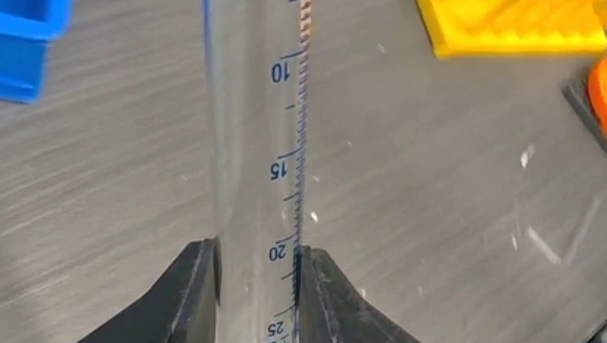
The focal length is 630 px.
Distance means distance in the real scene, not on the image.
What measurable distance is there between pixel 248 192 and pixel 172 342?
0.133 feet

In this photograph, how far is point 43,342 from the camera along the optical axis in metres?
0.33

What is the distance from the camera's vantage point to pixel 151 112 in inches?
16.36

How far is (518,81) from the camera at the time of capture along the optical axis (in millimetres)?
609

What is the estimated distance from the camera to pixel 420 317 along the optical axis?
45.7 centimetres

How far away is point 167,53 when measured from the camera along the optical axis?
1.436 feet

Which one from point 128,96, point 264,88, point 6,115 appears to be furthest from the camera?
point 128,96

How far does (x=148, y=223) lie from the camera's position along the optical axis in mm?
386

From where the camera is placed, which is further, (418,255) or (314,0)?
(314,0)

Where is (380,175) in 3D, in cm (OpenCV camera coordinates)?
(5.8, 0.3, 48.9)

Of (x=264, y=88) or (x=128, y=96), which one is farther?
(x=128, y=96)

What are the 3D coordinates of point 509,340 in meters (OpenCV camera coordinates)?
(0.156, 0.129, 0.489)

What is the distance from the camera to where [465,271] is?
0.49 metres

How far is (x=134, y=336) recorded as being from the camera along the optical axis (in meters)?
0.09

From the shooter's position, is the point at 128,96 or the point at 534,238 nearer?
the point at 128,96

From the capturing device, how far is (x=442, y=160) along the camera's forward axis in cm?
52.4

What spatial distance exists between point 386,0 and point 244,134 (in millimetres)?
476

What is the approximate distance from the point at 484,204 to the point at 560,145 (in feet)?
0.42

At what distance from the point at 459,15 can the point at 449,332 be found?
282 mm

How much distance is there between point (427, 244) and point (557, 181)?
17.2cm

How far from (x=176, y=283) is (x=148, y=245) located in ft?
0.92

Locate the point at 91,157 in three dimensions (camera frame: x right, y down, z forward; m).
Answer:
(-0.131, -0.009, 0.384)

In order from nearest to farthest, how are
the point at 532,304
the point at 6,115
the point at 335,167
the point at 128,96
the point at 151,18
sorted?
the point at 6,115 < the point at 128,96 < the point at 151,18 < the point at 335,167 < the point at 532,304
